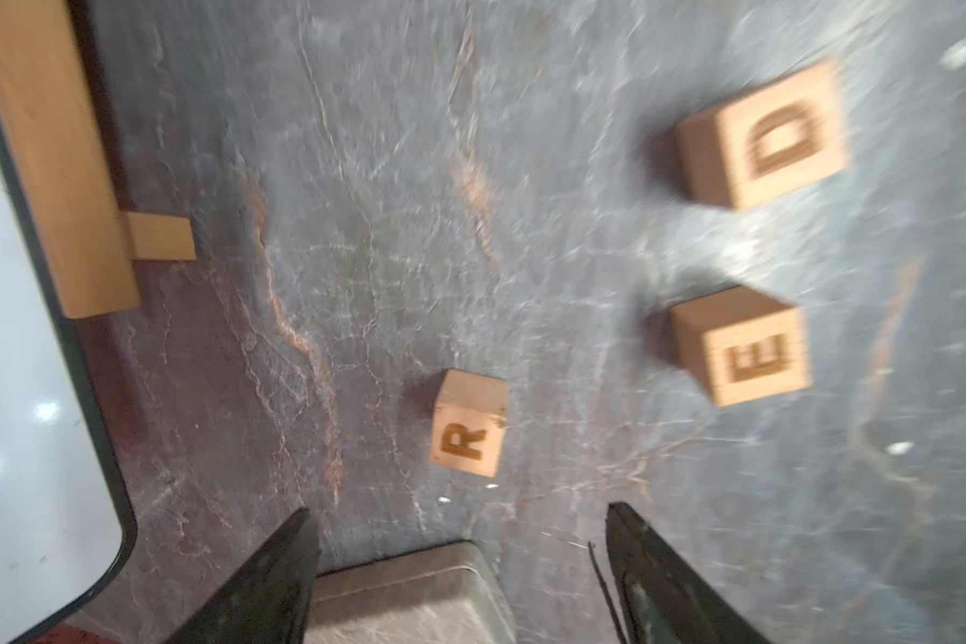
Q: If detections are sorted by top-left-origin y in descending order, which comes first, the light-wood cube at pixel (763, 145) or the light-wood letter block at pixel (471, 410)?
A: The light-wood letter block
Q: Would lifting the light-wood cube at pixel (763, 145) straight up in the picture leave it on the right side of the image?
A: Yes
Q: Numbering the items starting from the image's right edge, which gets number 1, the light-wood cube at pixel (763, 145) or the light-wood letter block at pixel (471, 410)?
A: The light-wood cube
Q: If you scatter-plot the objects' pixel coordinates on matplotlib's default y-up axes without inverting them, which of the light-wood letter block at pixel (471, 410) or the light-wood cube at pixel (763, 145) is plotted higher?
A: The light-wood letter block
